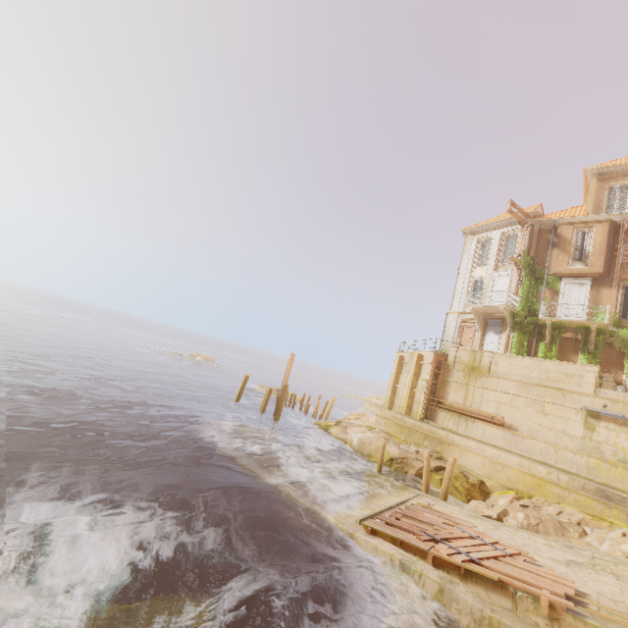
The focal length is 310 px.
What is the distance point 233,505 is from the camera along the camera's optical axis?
11.3m

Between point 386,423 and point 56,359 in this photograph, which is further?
point 56,359

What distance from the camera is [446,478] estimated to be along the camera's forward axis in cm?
1496

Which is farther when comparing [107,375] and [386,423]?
[107,375]

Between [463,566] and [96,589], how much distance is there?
8439 mm

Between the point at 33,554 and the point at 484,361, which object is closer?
the point at 33,554

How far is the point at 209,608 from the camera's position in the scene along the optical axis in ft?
22.1

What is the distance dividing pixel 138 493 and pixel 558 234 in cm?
3051

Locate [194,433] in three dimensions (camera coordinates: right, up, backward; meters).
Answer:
(-7.01, -7.01, -18.45)

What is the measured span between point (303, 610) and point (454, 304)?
88.2ft

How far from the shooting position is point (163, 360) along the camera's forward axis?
48375 mm

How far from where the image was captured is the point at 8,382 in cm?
1847

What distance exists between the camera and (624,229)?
71.0ft

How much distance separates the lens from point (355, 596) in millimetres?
8195

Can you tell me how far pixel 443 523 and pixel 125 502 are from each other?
10.7 m

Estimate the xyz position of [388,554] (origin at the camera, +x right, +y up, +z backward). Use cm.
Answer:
(208, -677, -882)

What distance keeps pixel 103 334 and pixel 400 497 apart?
229 ft

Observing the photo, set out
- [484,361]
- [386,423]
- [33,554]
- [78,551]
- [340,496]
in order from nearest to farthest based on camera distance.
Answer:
[33,554]
[78,551]
[340,496]
[484,361]
[386,423]

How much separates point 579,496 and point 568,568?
6544mm

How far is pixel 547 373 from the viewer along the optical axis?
59.4 ft

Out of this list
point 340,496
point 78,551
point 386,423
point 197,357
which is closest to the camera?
point 78,551

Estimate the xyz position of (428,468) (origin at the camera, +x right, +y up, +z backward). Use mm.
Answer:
(5649, -7637, -15516)

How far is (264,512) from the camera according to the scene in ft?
36.4
